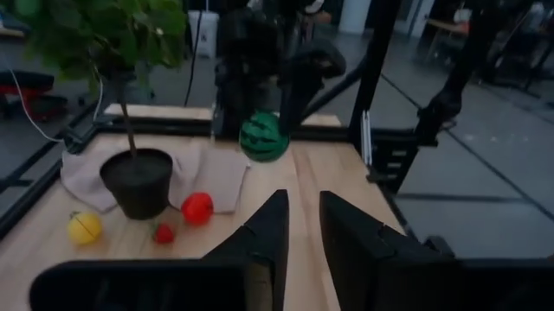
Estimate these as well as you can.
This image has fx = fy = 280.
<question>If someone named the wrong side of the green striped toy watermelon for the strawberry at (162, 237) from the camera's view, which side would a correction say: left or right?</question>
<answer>Left.</answer>
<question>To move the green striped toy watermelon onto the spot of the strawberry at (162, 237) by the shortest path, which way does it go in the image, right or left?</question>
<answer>Left.</answer>
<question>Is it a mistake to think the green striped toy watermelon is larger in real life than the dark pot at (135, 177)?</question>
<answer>Yes.</answer>
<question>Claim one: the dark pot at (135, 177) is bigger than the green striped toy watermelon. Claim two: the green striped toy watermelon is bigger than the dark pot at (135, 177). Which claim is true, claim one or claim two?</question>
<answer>Claim one.</answer>
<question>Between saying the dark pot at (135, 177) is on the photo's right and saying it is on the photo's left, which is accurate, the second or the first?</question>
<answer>The second.</answer>
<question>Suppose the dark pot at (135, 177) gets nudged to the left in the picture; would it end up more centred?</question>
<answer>No.</answer>
